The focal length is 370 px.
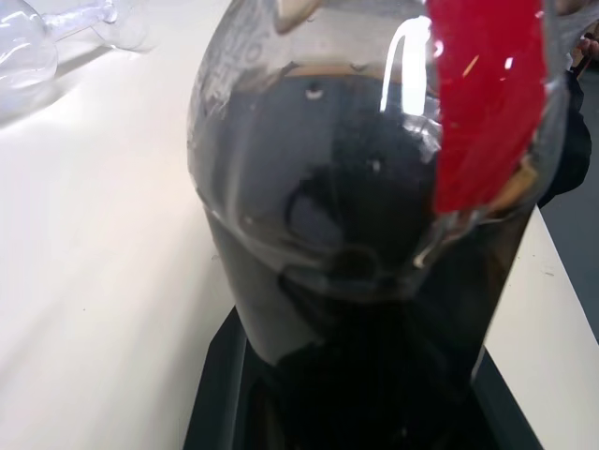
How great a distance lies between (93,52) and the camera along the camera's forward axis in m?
0.31

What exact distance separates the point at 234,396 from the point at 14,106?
0.27m

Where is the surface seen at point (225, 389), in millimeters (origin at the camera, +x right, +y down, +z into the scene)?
(-12, 27, 61)

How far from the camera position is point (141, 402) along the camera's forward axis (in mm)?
123

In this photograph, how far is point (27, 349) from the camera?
132 millimetres

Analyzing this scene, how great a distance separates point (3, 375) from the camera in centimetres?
12.6

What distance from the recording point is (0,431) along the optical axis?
115 mm

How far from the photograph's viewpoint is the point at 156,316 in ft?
0.47

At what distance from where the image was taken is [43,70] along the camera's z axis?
0.24m

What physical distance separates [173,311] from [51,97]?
0.679 feet

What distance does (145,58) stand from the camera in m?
0.31

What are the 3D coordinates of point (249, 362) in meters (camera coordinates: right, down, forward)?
(-0.008, 0.023, 0.062)

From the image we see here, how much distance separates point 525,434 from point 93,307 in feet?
0.48

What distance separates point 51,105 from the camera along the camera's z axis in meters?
0.25

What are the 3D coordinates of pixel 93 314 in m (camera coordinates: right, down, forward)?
(-0.081, 0.035, 0.143)
